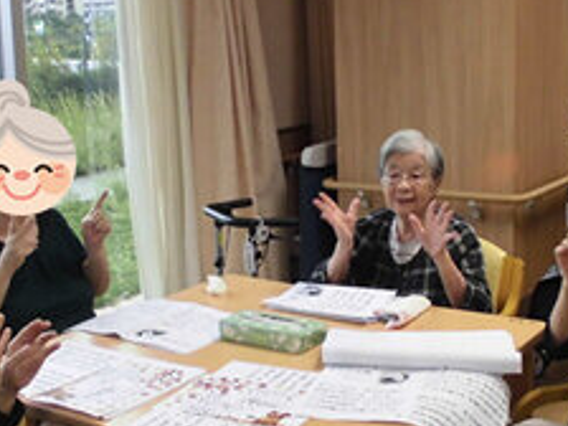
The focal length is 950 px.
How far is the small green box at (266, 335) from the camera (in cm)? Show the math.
Opposite edges: (219, 322), (324, 340)
Real span ~ 24.6 cm
Apparent span = sqrt((324 - 219)**2 + (340 - 322)**2) = 107 px
Depth = focal length * real span / apparent span = 950 * 24.6 / 107 = 218.4 cm
